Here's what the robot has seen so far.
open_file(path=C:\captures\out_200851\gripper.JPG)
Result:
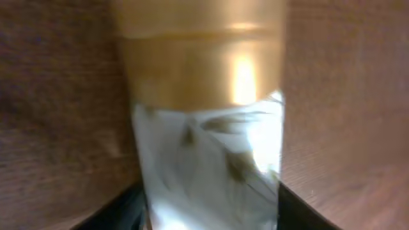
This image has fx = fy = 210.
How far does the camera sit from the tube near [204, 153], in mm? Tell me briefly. I'd estimate 85 millimetres.
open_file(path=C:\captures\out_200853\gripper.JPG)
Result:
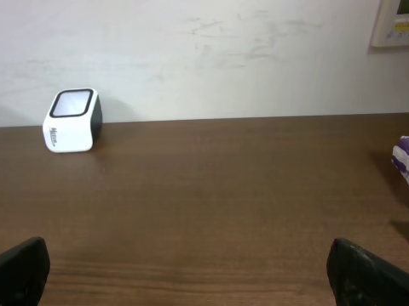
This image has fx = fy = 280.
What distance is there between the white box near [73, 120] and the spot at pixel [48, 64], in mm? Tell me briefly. 179 millimetres
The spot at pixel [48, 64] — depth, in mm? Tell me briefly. The spot at pixel [48, 64] sits about 565 millimetres away.
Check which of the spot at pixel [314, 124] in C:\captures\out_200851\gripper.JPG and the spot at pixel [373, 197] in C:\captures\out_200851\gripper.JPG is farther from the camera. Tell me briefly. The spot at pixel [373, 197] in C:\captures\out_200851\gripper.JPG is the more distant one.
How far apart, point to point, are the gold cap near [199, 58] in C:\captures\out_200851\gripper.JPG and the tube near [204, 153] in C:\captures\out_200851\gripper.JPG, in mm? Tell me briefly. Around 39 millimetres.
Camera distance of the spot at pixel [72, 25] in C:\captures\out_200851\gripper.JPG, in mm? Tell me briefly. 70 millimetres, roughly.
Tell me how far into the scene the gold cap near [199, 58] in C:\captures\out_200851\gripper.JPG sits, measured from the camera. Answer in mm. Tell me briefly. About 86 millimetres.
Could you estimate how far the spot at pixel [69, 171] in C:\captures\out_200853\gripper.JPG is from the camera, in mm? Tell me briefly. About 455 millimetres from the camera.
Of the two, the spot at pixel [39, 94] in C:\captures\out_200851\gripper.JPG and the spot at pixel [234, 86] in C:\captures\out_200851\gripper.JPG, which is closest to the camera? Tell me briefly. The spot at pixel [39, 94] in C:\captures\out_200851\gripper.JPG is in front.
